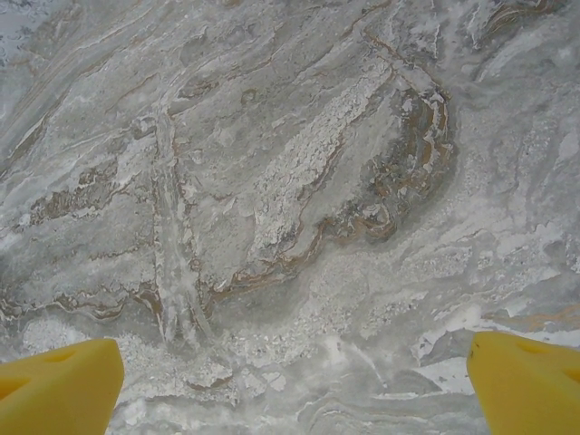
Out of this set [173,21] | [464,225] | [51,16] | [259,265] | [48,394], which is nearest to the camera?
[48,394]

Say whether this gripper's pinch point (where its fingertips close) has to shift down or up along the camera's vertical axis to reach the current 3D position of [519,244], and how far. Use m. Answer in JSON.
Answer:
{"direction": "up", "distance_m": 0.021}

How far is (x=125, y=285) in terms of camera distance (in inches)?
11.61

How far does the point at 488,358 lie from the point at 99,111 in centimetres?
36.9

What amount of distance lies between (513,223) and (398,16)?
156mm

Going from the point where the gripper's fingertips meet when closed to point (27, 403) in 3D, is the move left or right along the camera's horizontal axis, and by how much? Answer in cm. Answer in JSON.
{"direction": "left", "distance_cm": 4.9}

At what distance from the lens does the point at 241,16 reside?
290 mm

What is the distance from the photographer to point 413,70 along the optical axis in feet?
0.76

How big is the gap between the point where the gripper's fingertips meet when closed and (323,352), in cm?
14.4

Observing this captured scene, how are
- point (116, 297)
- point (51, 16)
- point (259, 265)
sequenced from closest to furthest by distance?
point (259, 265)
point (116, 297)
point (51, 16)

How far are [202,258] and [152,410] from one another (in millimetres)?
122

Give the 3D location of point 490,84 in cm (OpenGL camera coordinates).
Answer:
(12.1, 8.1, -21.2)

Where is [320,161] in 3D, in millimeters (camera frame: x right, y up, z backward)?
(20, 39, -246)

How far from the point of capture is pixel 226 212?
268 mm

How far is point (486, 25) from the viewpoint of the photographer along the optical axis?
218 mm

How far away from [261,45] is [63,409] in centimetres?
27.2

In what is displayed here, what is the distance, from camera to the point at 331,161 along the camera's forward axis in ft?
0.80

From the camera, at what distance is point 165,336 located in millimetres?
273

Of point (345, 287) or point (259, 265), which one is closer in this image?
point (345, 287)

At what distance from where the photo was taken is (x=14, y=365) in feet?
0.25

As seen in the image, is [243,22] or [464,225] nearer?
[464,225]

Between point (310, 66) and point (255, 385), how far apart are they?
0.754 ft

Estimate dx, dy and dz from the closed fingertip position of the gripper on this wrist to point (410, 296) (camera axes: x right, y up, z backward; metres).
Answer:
(0.071, -0.012, -0.118)

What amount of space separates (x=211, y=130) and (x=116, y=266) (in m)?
0.14

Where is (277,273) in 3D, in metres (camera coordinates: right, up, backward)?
(-0.009, -0.038, -0.246)

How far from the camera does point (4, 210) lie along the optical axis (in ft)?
1.22

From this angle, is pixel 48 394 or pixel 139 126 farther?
pixel 139 126
